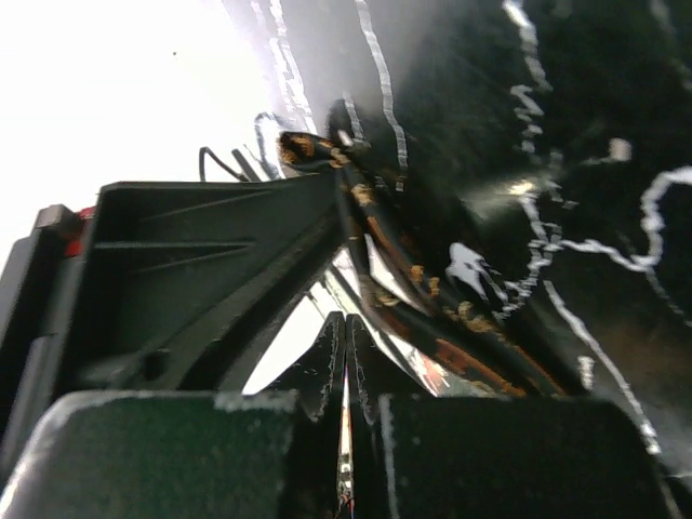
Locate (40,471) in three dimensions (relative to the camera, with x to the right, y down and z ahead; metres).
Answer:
(-0.022, 0.015, 0.030)

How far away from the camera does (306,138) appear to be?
150mm

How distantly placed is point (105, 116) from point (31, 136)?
98mm

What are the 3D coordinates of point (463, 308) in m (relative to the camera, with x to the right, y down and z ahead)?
(0.031, 0.012, 0.115)

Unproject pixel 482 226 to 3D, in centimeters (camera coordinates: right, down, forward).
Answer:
(2.7, -0.8, 8.7)

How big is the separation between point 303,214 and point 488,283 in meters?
0.06

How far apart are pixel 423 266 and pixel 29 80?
636 mm

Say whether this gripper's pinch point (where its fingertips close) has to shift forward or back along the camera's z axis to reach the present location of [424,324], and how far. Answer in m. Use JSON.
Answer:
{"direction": "back", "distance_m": 0.026}

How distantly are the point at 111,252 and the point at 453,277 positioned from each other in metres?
0.10

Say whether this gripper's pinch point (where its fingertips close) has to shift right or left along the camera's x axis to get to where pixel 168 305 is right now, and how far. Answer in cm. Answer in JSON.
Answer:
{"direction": "left", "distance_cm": 5.3}

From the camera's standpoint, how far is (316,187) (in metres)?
0.14

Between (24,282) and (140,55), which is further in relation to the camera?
(140,55)

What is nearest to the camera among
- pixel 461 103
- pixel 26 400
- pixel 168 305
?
pixel 461 103

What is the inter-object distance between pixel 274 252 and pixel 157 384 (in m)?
0.05

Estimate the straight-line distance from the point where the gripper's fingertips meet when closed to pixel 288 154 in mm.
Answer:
63

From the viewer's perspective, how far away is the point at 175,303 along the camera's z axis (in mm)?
127

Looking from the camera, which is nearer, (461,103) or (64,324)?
(461,103)

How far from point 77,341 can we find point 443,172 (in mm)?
104

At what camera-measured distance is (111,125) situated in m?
0.63

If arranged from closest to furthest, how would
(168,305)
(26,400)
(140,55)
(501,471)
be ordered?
(501,471)
(26,400)
(168,305)
(140,55)

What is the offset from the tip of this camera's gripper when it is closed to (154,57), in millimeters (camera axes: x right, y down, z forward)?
(-276, -311, 443)

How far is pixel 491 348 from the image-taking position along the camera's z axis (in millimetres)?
112

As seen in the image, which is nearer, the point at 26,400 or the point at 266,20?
the point at 26,400

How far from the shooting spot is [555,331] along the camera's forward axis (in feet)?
0.28

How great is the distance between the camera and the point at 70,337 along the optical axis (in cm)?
11.2

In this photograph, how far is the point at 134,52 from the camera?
573mm

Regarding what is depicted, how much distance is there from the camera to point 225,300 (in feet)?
0.40
